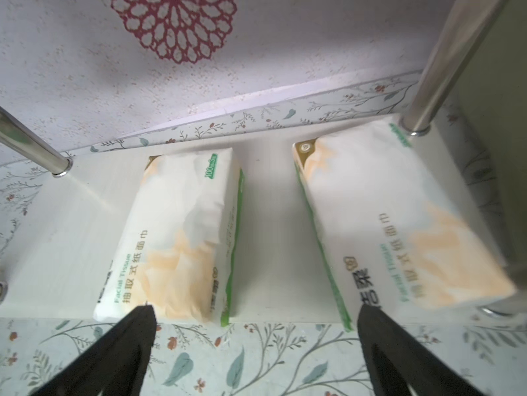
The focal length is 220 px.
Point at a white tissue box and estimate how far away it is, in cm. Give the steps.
Location: (174, 259)
Opposite edges: (160, 322), (179, 153)
Size in the image = √((179 - 160)² + (322 - 153)²) = 170 px
True size ≈ 12.9 cm
Distance = focal length × true size / size in the image = 220 × 12.9 / 170 = 16.7 cm
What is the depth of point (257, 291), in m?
0.192
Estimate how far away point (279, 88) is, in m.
0.422
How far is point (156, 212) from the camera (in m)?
0.177
